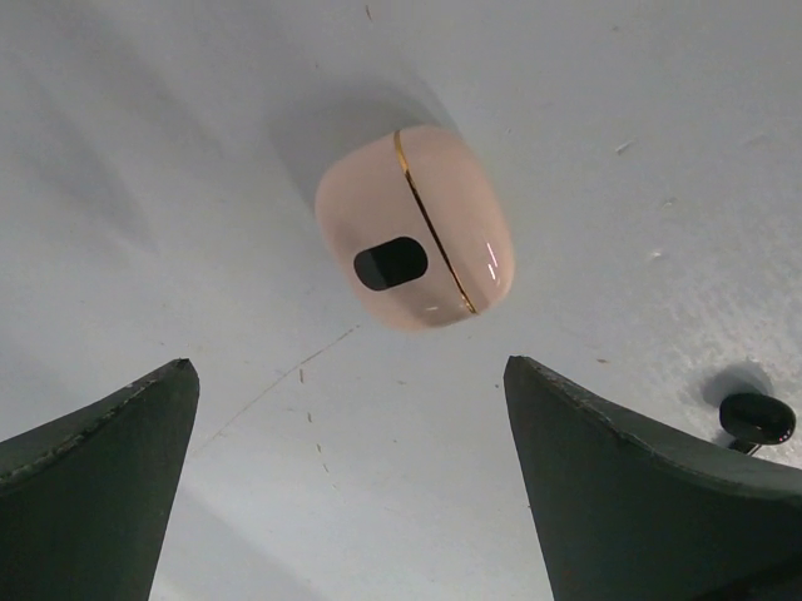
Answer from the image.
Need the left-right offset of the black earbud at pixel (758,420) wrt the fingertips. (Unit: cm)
right by 12.3 cm
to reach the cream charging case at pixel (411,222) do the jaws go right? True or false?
true
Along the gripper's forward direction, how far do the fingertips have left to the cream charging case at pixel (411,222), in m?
about 0.017 m
